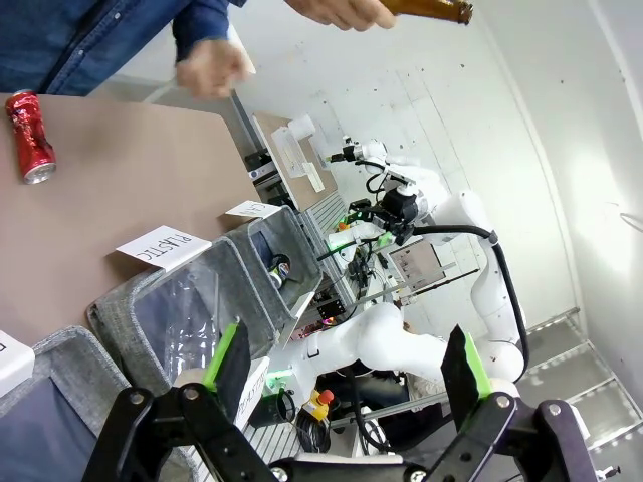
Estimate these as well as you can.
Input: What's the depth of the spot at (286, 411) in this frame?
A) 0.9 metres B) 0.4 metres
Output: A)
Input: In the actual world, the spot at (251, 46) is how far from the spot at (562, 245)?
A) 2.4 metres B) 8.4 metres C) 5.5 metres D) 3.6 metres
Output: D)
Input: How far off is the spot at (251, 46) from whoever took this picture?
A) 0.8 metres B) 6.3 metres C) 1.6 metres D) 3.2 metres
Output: D)
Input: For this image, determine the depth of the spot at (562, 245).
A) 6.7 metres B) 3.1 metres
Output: B)
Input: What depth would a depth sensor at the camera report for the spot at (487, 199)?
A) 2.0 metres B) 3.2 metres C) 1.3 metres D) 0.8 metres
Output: B)
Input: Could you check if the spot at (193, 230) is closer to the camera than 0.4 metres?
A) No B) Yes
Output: A)
